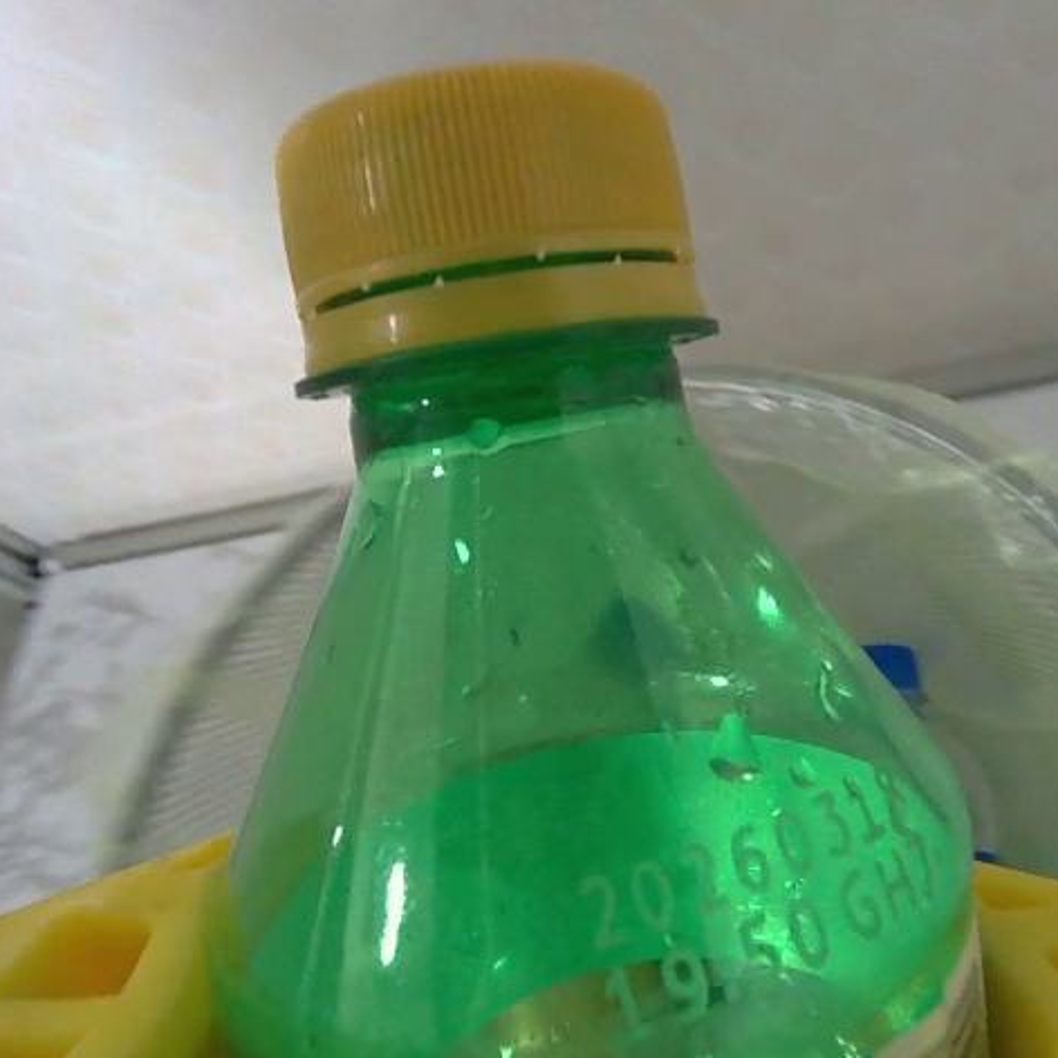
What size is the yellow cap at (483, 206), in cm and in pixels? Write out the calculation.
Physical span ~ 3.7 cm
Edge pixels: (284, 237), (681, 177)
Span in pixels = sqrt((681 - 284)**2 + (237 - 177)**2) = 402 px
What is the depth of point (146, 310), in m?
0.506
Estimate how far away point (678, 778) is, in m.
0.068
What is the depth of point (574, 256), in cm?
7.2
